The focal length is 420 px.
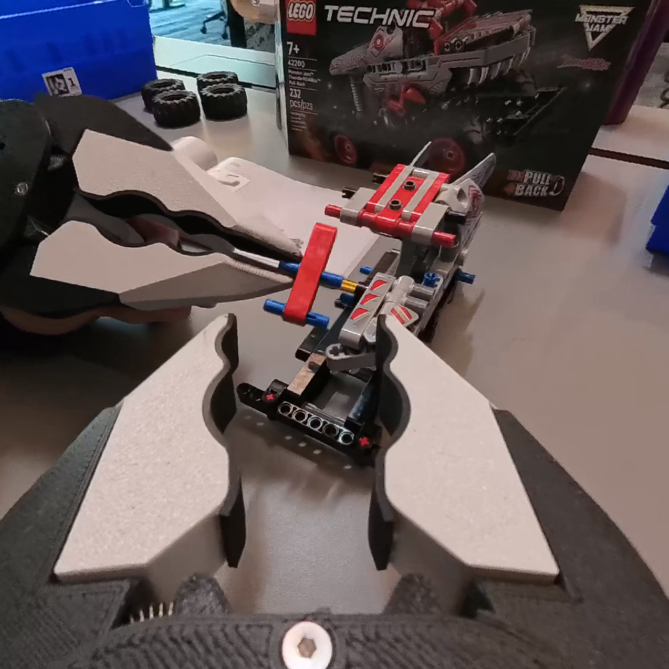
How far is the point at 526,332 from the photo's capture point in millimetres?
259

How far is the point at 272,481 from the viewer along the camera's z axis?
0.610ft

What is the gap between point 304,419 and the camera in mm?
192

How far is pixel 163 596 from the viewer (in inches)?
2.43

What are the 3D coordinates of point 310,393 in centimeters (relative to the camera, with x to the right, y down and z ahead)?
(-1.3, 3.0, 20.7)

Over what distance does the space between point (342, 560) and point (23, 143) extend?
20.9 centimetres

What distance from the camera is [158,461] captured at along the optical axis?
0.247 ft

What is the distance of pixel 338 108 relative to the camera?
0.393 meters

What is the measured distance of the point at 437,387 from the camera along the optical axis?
100mm

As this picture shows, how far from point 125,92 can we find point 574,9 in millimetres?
557

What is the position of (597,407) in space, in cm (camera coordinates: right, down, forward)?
(13.0, 3.8, 21.9)

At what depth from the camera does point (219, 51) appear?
76.9cm

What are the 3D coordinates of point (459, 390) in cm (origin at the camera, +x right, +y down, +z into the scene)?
(2.8, 1.3, 9.9)

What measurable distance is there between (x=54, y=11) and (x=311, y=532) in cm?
63.3

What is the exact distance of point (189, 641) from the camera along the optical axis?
0.047m
